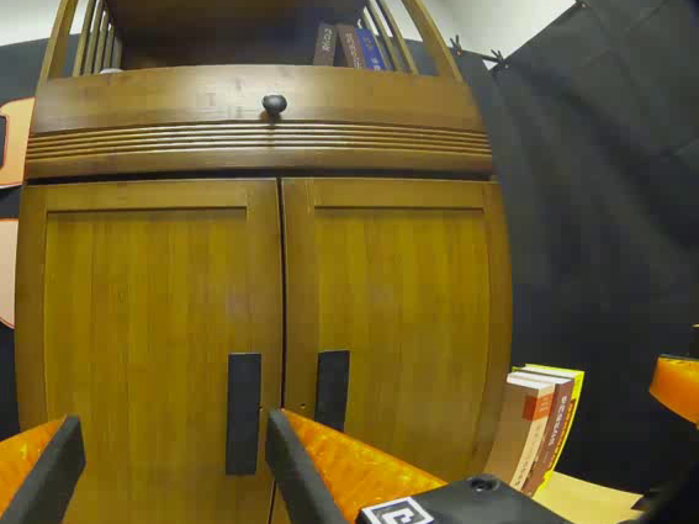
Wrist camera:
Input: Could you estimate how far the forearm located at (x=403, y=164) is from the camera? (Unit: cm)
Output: no forearm in view
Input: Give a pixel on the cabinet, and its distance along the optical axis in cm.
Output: (x=257, y=285), 37.4 cm
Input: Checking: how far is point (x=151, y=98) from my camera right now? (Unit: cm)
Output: 36.3
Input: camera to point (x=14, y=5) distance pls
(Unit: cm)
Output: 77.2
